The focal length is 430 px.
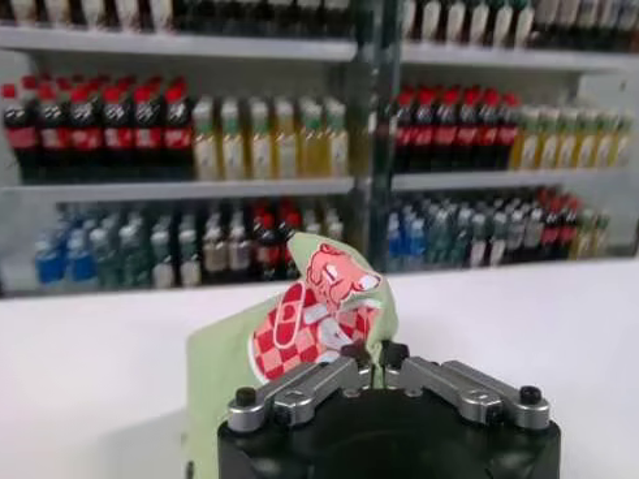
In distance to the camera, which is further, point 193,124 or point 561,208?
point 561,208

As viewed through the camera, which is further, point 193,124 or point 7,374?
point 193,124

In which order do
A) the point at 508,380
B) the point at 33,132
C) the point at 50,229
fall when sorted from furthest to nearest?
the point at 50,229 → the point at 33,132 → the point at 508,380

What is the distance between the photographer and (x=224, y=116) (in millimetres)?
1157

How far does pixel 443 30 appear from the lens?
3.935 ft

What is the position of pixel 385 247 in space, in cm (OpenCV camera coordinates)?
(19.9, 2.5, 126.5)

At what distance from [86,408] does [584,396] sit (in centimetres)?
43.6

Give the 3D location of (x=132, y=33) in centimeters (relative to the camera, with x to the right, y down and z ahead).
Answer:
(-44.3, -48.9, 105.2)

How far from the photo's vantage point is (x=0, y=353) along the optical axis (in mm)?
425

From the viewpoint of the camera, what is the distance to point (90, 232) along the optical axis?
1.231m

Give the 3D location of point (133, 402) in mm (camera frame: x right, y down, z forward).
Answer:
(-156, 138, 369)

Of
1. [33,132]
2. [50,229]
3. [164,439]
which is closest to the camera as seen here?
[164,439]

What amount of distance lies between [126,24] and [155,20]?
0.067 metres

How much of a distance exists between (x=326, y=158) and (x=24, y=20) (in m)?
0.770

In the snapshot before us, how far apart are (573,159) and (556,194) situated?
0.627ft

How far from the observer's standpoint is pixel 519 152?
133.5 centimetres

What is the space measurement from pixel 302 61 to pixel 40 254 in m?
0.934

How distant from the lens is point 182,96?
3.749ft

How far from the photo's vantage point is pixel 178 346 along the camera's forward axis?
1.427 feet

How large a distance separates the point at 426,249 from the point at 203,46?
868 mm

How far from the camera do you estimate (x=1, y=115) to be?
109.3 centimetres

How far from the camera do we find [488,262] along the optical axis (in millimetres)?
1432

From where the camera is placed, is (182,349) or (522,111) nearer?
(182,349)
